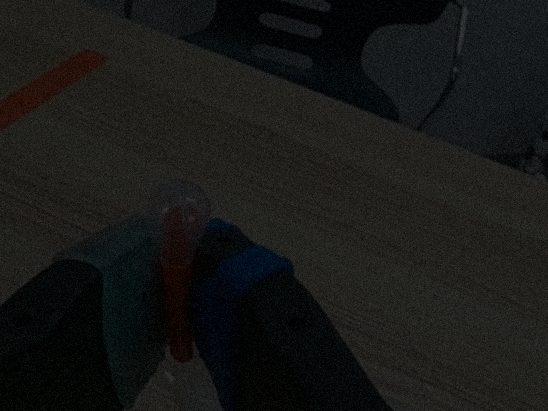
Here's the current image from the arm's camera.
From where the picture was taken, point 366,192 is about 403 mm away.
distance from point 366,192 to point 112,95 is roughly 172 mm
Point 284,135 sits 431 mm from the camera.
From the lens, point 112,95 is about 420 mm away.
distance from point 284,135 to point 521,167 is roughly 1516 mm
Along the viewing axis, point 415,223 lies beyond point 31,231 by 82 mm.
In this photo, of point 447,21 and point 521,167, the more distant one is point 521,167.
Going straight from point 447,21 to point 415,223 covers 1146 mm.
